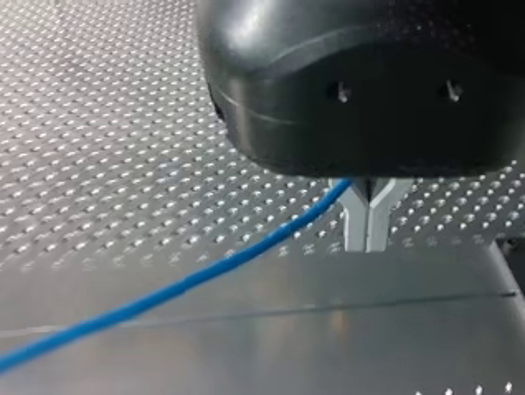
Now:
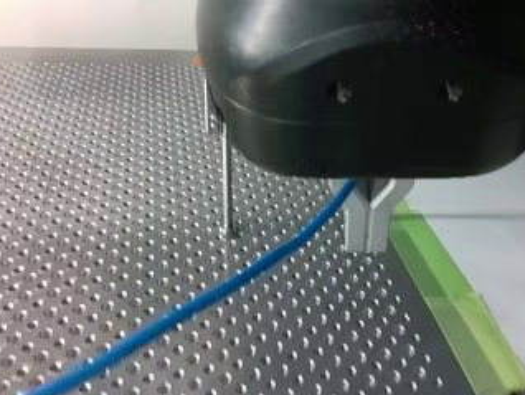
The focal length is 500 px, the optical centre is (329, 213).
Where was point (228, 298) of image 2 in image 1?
hidden
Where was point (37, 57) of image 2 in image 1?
out of view
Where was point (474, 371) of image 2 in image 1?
out of view
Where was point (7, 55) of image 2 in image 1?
out of view
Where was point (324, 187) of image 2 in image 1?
hidden
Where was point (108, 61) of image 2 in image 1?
out of view
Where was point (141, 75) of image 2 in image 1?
out of view
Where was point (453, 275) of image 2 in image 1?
out of view
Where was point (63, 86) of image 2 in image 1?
out of view
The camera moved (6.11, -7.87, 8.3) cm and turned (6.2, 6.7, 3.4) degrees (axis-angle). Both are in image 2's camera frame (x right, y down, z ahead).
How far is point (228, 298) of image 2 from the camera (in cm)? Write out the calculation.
Match in image 1: hidden, so can't triangulate
Depth by eye ≈ 40.6 cm
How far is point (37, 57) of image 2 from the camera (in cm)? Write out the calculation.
Match in image 1: out of view, so can't triangulate
Depth by eye ≈ 72.7 cm
